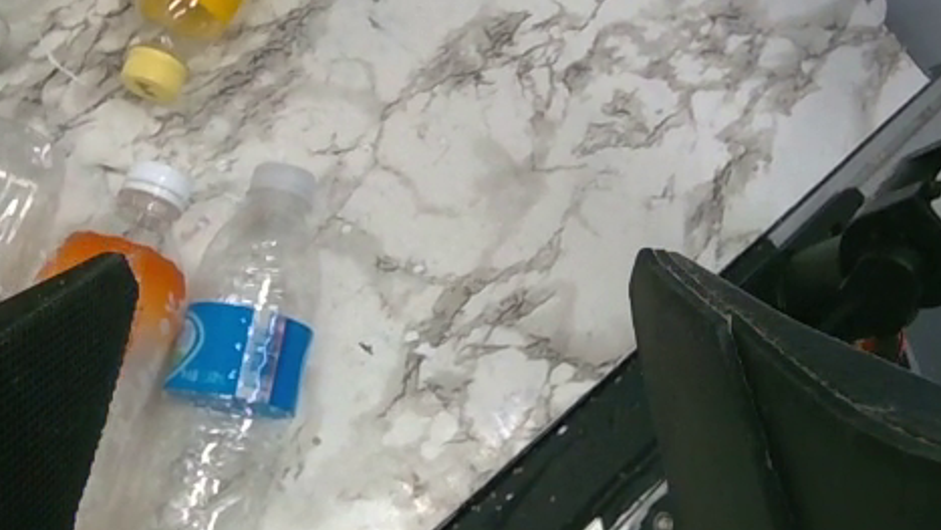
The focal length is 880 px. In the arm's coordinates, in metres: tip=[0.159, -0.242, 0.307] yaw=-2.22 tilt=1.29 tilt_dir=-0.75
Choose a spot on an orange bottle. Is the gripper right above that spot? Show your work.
Orange bottle: pixel (158, 287)
Going straight down, the gripper lands at: (199, 427)
Gap right in the picture ≈ -0.025 m
Gap up in the picture ≈ 0.055 m
Picture right, in the arm's axes = (cos(yaw), sin(yaw)) = (cos(-2.22), sin(-2.22)) = (-0.605, -0.797)
Picture up, in the arm's axes = (-sin(yaw), cos(yaw)) = (0.797, -0.605)
Move = gap right * picture right + gap up * picture up = -0.025 * (-0.605, -0.797) + 0.055 * (0.797, -0.605) = (0.059, -0.013) m
Target = tip + move = (0.159, -0.242) + (0.059, -0.013) = (0.218, -0.255) m
Distance to move = sqrt(0.059^2 + (-0.013)^2) = 0.060 m
Lined up (within 0.02 m)? 0.060 >= 0.02, so no
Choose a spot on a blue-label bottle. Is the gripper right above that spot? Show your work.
Blue-label bottle: pixel (236, 351)
Going straight down, the gripper lands at: (199, 427)
Gap right in the picture ≈ 0.010 m
Gap up in the picture ≈ 0.029 m
Picture right, in the arm's axes = (cos(yaw), sin(yaw)) = (cos(-2.22), sin(-2.22)) = (-0.605, -0.797)
Picture up, in the arm's axes = (-sin(yaw), cos(yaw)) = (0.797, -0.605)
Move = gap right * picture right + gap up * picture up = 0.010 * (-0.605, -0.797) + 0.029 * (0.797, -0.605) = (0.017, -0.026) m
Target = tip + move = (0.159, -0.242) + (0.017, -0.026) = (0.176, -0.268) m
Distance to move = sqrt(0.017^2 + (-0.026)^2) = 0.031 m
Lined up (within 0.02 m)? 0.031 >= 0.02, so no
